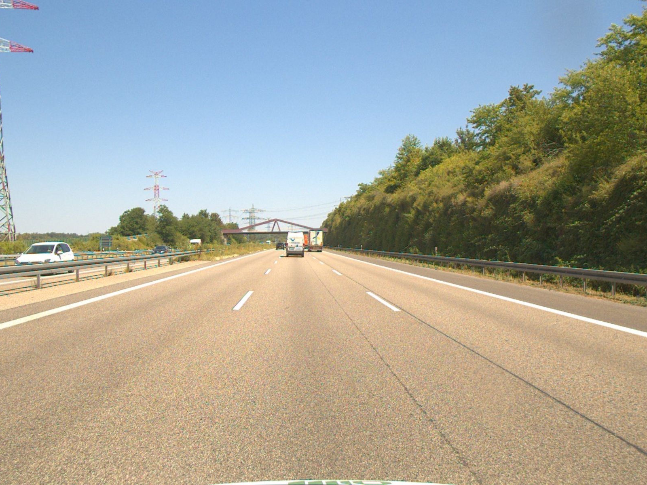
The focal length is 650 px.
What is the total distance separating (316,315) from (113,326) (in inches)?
175

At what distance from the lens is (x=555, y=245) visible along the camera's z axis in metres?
31.9

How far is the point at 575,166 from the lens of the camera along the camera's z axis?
31879mm

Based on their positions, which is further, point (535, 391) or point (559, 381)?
point (559, 381)

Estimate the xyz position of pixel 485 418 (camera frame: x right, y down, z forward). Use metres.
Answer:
(1.44, 1.49, 5.84)

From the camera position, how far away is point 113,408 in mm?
6001

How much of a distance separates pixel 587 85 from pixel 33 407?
29.2 m

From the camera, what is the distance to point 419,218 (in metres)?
68.1

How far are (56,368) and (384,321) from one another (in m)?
6.87

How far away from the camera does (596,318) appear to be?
14.0 metres

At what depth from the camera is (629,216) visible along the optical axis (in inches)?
991

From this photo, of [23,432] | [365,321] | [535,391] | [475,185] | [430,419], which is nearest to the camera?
[23,432]

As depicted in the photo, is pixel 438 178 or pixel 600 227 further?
pixel 438 178

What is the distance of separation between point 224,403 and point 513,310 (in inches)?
429

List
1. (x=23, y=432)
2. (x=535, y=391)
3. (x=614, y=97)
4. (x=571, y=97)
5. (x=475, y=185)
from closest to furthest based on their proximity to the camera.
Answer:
(x=23, y=432)
(x=535, y=391)
(x=614, y=97)
(x=571, y=97)
(x=475, y=185)

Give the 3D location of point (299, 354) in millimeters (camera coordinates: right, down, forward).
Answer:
(-335, 1486, 9086)

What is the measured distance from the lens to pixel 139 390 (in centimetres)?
681

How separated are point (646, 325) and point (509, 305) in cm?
430

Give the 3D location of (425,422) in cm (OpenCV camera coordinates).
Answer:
(88, 150, 571)

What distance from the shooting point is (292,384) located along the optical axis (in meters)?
7.24

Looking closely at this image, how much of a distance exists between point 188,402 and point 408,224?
65805 mm

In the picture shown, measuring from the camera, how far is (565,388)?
7.21m

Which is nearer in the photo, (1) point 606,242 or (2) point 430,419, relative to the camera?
(2) point 430,419
